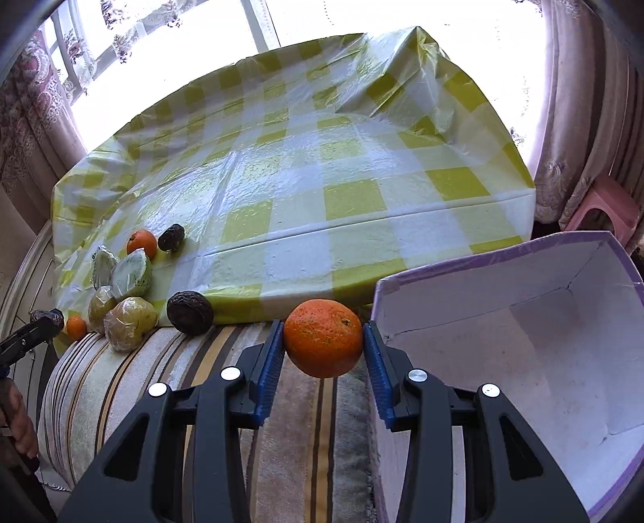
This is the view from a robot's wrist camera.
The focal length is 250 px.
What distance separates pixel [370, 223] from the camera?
Around 21.2 cm
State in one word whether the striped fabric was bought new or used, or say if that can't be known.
Unknown
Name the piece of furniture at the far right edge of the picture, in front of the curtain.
It looks like a small pink plastic stool.
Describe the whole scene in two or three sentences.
A black gripper with blue fingertips holds an orange fruit next to an open white box with purple edges. Behind it, a green-and-white checked plastic cloth is spread out, with several fruits and vegetables or similar items at its left side. Bright windows with curtains are in the background.
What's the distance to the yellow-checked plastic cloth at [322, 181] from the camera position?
Around 26.7 cm
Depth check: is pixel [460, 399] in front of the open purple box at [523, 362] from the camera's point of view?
Yes
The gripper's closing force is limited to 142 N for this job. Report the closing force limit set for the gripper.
The gripper's closing force limit is 142 N.
